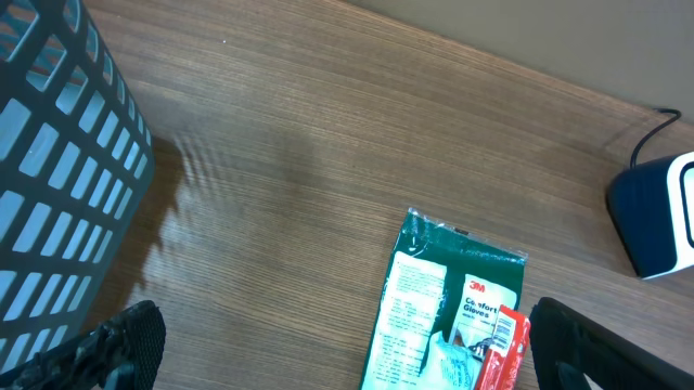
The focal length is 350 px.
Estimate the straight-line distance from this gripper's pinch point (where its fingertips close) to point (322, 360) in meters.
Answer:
0.249

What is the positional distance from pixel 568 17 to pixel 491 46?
0.283 ft

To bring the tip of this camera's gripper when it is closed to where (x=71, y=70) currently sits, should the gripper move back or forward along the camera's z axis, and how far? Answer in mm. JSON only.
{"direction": "forward", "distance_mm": 88}

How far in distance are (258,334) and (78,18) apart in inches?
10.29

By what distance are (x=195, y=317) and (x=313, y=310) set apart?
0.105 m

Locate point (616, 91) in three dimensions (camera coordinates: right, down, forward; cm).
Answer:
(34.9, -13.5, 45.2)

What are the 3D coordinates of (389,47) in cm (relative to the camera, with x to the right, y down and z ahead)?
(5.1, -18.2, 42.9)

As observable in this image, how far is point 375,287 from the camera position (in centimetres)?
34.1

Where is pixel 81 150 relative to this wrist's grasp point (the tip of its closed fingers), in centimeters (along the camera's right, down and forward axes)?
(-15.8, -6.1, 11.3)

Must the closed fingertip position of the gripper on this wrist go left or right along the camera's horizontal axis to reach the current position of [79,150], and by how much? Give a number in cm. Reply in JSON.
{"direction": "left", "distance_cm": 15.9}

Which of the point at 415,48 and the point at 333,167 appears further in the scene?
the point at 415,48

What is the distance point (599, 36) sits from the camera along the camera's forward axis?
1.271 ft

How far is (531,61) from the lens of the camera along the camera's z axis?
0.445 m

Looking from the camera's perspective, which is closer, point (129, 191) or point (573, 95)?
point (129, 191)

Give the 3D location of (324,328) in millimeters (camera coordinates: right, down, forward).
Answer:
(-21, 123, 323)

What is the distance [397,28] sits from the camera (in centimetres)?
43.9

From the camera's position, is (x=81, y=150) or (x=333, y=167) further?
(x=333, y=167)

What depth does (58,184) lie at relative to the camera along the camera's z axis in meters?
0.196

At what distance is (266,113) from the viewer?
0.379m

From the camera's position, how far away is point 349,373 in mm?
315

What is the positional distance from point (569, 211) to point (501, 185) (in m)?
0.086

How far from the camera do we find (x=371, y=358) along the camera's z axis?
307 millimetres

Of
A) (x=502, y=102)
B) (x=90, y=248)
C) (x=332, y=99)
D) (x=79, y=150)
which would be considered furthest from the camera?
(x=502, y=102)

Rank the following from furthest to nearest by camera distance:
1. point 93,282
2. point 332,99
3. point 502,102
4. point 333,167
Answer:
point 502,102, point 332,99, point 333,167, point 93,282

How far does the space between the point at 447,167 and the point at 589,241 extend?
180 mm

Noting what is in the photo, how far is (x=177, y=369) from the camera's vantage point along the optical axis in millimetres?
296

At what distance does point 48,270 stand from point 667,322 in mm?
558
